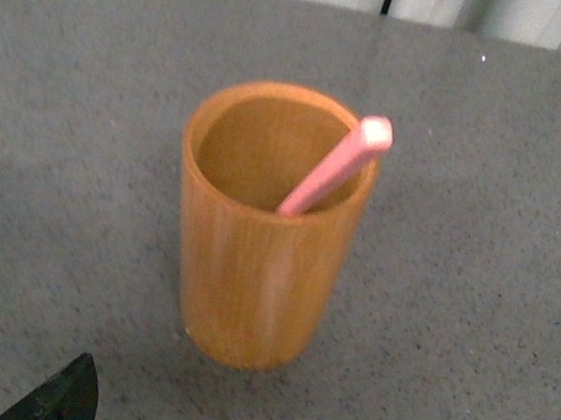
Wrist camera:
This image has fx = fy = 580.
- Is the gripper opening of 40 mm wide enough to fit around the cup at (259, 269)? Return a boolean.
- false
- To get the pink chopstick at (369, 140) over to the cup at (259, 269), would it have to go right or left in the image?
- left
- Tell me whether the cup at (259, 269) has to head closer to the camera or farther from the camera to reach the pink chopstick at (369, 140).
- closer
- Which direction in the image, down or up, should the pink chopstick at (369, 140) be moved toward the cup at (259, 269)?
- down
